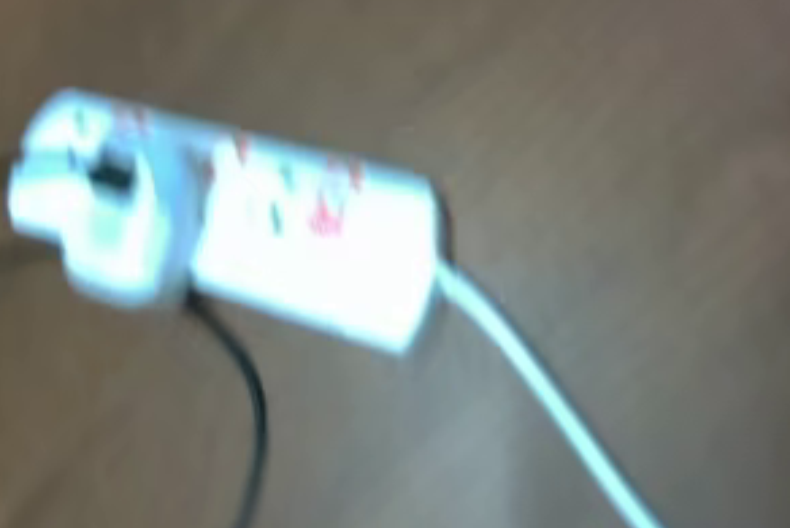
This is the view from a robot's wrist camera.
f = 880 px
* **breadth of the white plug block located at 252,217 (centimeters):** 7.1
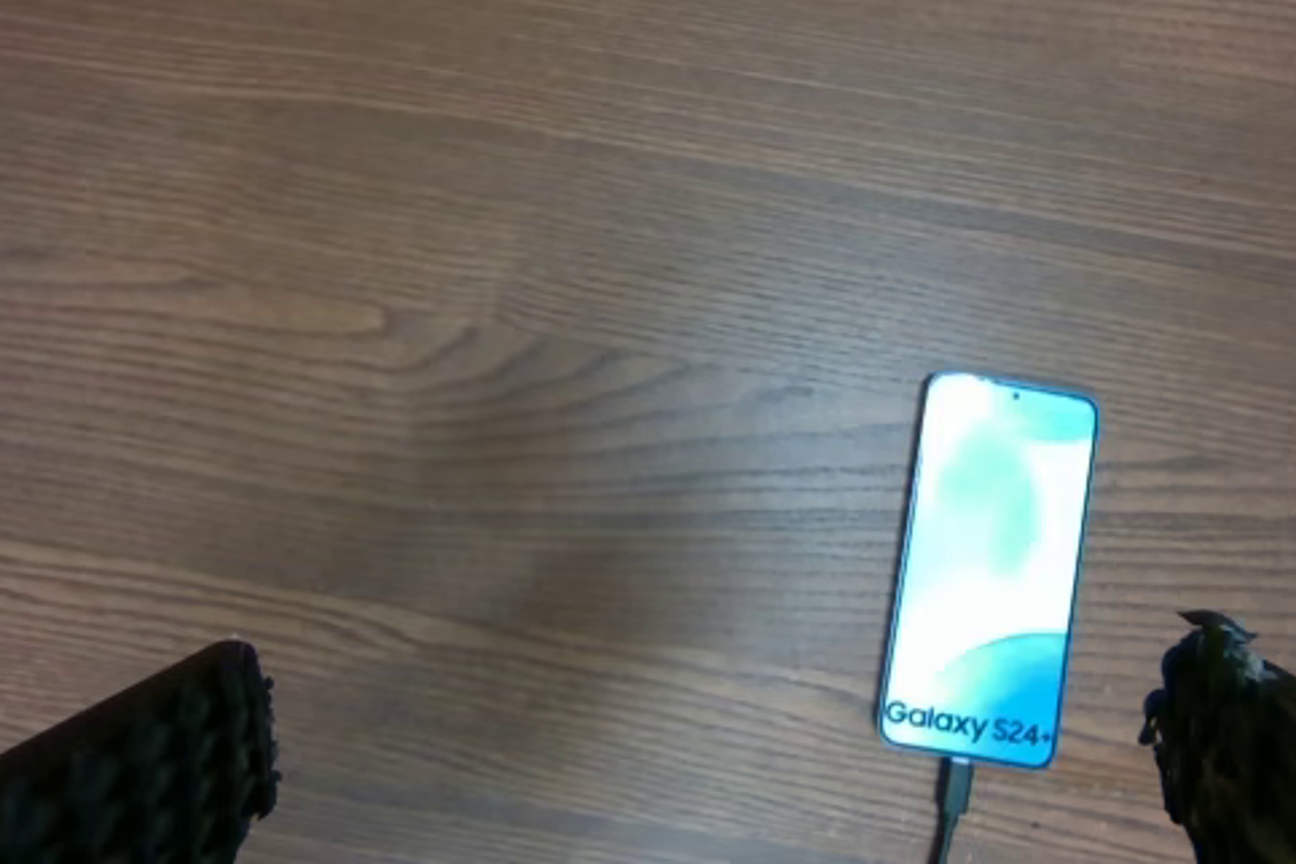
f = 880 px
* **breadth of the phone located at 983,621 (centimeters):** 7.3
